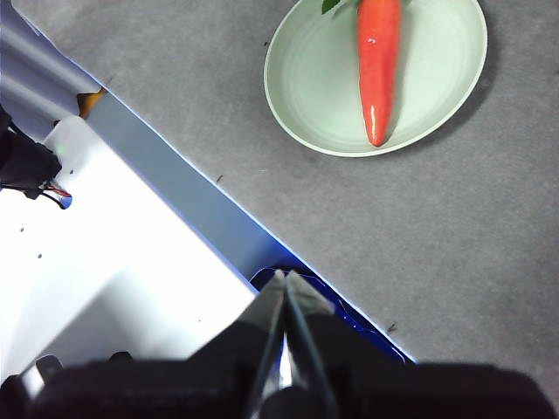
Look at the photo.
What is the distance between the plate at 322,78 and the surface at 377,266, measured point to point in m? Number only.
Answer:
0.195
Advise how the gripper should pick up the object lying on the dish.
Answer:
Close the jaws gently across the middle of the orange carrot's narrow body, without knocking the plate.
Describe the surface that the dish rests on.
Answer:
It rests on a flat, mottled grey surface with a few small dark specks.
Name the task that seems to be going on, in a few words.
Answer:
Possibly picking or placing a toy-like carrot
